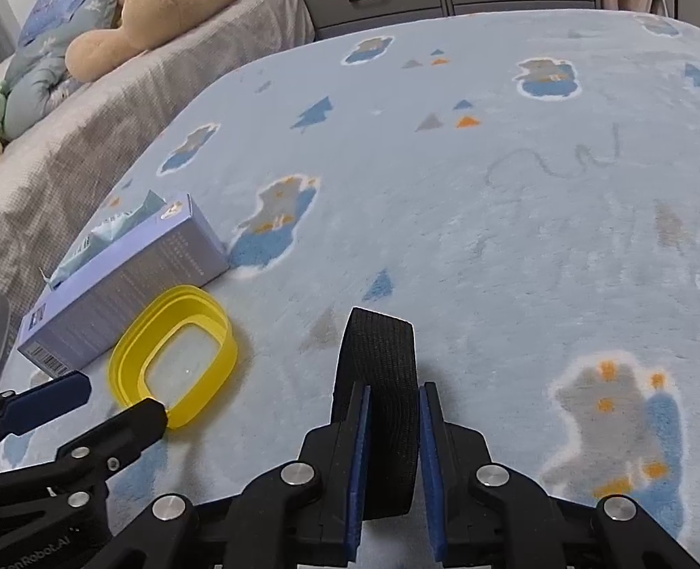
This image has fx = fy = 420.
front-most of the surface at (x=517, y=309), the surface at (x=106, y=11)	the surface at (x=517, y=309)
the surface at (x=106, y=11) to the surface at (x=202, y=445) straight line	1.710m
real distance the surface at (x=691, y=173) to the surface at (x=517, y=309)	0.145m
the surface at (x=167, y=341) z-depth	0.216m
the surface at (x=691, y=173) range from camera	0.172m
